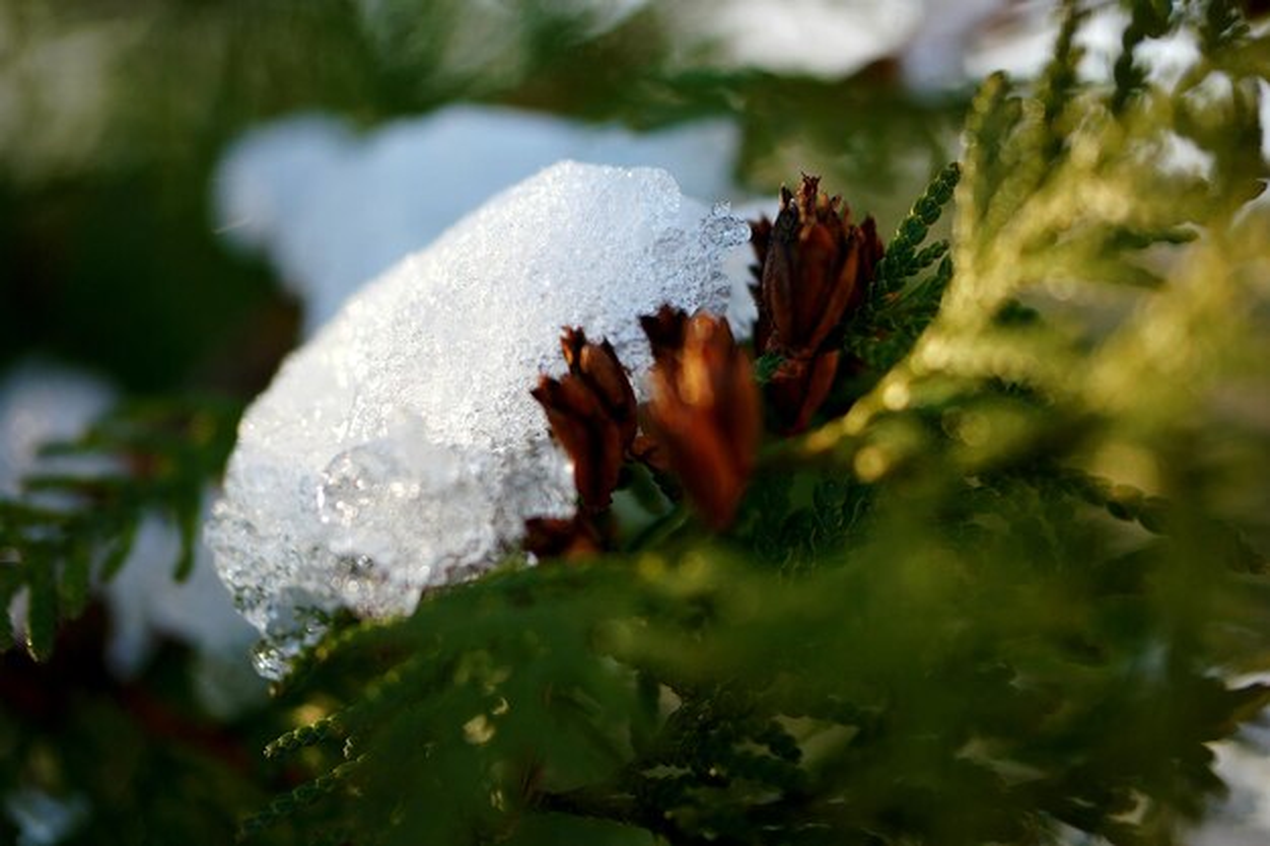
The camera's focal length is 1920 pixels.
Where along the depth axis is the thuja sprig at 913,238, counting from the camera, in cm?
In this image, the depth of the thuja sprig at 913,238 is roughly 10.5 cm.

